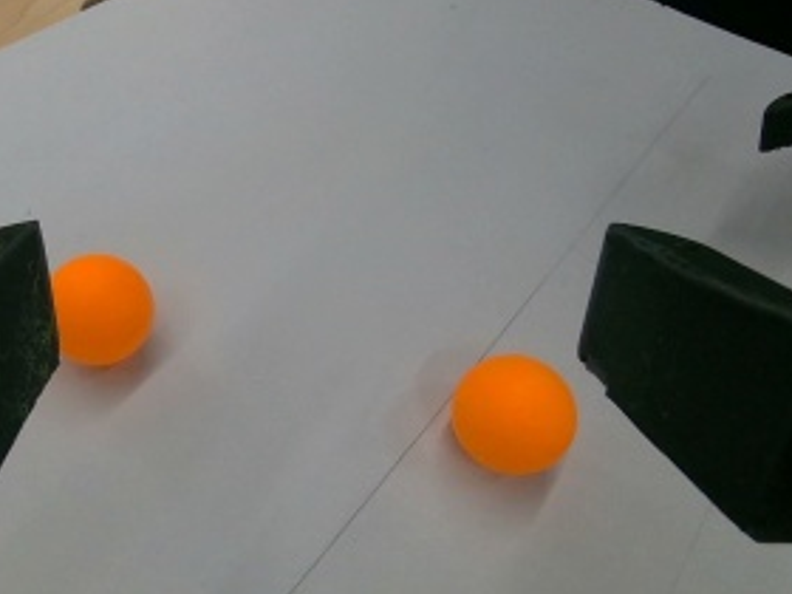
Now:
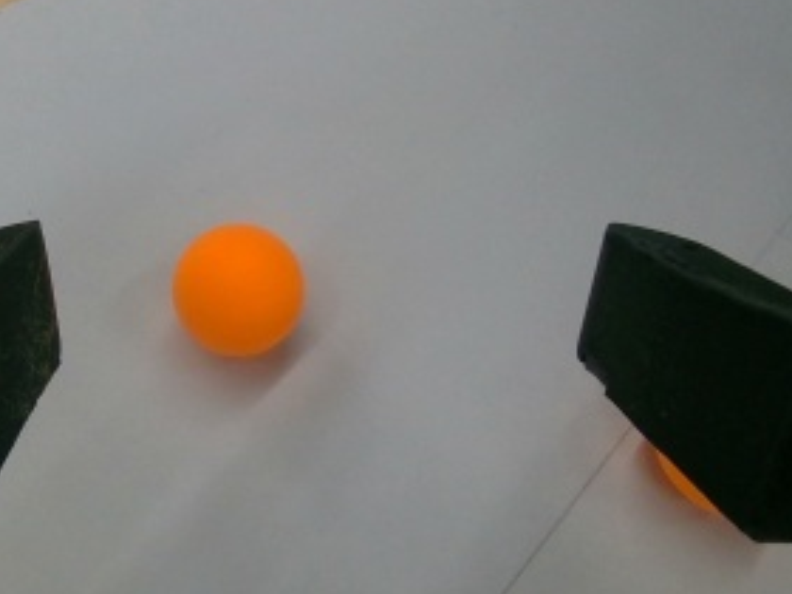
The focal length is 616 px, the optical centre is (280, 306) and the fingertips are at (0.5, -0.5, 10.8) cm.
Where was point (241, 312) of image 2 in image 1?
[94, 324]
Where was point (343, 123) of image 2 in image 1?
[206, 175]
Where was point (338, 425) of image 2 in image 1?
[187, 420]
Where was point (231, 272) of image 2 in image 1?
[85, 292]
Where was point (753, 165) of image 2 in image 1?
[553, 196]
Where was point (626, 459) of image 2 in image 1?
[435, 436]
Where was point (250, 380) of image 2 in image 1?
[112, 387]
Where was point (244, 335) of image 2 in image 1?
[102, 347]
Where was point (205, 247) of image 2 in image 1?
[65, 274]
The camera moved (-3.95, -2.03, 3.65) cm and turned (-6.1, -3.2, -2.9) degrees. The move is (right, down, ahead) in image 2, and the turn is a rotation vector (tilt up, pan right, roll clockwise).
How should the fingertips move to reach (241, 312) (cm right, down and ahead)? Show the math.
Same point in image 1: (94, 324)
Lens distortion: small
Corrected for the turn = (94, 324) rotated by (6.1, 3.2, 2.9) degrees = (131, 250)
Disparity in x = 131 - 241 = -110 px
Pixels from centre = 131 - 280 = -149 px
Depth = (focal length * move right - pixels from centre * move ahead) / disparity = (616 * (-3.95) - (-149) * 3.65) / (-110) = (-2433.2 - (-543.85)) / (-110) = -1889.35 / (-110) = 17.2 cm
Right of the camera = (x - centre x) * depth / focal length = (241 - 280) * 17.2 / 616 = -1.1 cm
Down from the camera = (y - centre y) * depth / focal length = (312 - 306) * 17.2 / 616 = 0.2 cm
From the fingertips = (right, down, depth) - fingertips = (-1.1, 0.2, 17.2) - (0.5, -0.5, 10.8) = (-1.6, 0.7, 6.4) cm
Would closing now pinch that exact spot? no
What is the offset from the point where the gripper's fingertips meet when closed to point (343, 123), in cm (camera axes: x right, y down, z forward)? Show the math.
Same point in image 1: (206, 175)
Lens distortion: small
Corrected for the turn = (206, 175) rotated by (6.1, 3.2, 2.9) degrees = (248, 103)
Disparity in x = 248 - 343 = -95 px
Pixels from centre = 248 - 280 = -32 px
Depth = (focal length * move right - pixels from centre * move ahead) / disparity = (616 * (-3.95) - (-32) * 3.65) / (-95) = (-2433.2 - (-116.8)) / (-95) = -2316.4 / (-95) = 24.4 cm
Right of the camera = (x - centre x) * depth / focal length = (343 - 280) * 24.4 / 616 = 2.5 cm
Down from the camera = (y - centre y) * depth / focal length = (123 - 306) * 24.4 / 616 = -7.2 cm
From the fingertips = (right, down, depth) - fingertips = (2.5, -7.2, 24.4) - (0.5, -0.5, 10.8) = (2.0, -6.7, 13.6) cm
Would closing now pinch that exact spot? no
